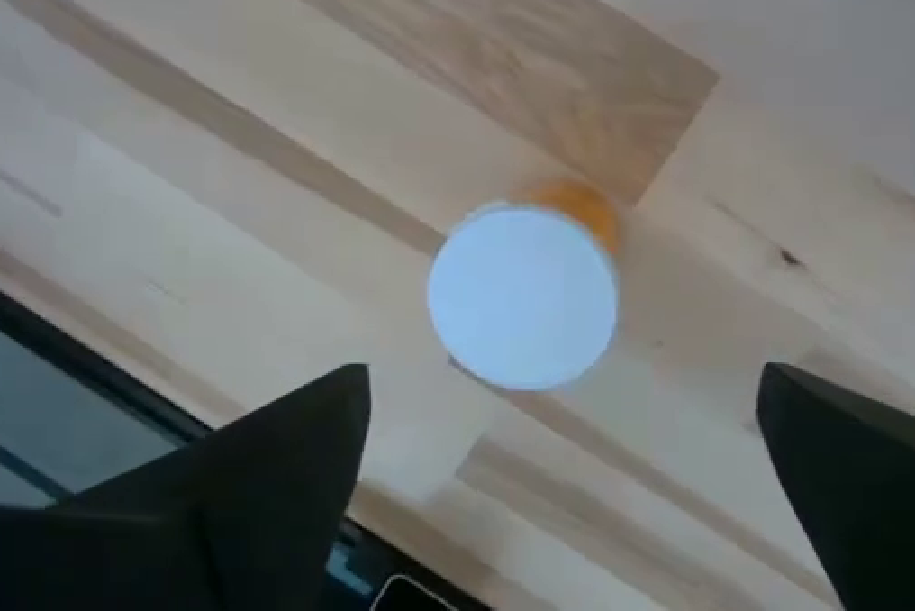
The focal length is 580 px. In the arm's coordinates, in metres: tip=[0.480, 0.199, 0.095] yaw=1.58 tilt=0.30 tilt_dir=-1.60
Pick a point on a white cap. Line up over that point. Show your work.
White cap: pixel (525, 278)
Spot straight below the gripper: (594, 329)
Error right in the image: about -0.017 m
Error up in the image: about 0.011 m
Image right, in the arm's axes = (cos(yaw), sin(yaw)) = (cos(1.58), sin(1.58)) = (-0.009, 1.000)
Image up, in the arm's axes = (-sin(yaw), cos(yaw)) = (-1.000, -0.009)
Move = error right * image right + error up * image up = -0.017 * (-0.009, 1.000) + 0.011 * (-1.000, -0.009) = (-0.011, -0.017) m
New position = tip + move = (0.480, 0.199) + (-0.011, -0.017) = (0.469, 0.182) m
Length of the move = sqrt((-0.011)^2 + (-0.017)^2) = 0.02025 m
Lined up already (within 0.02 m)? 0.02025 >= 0.02, so no
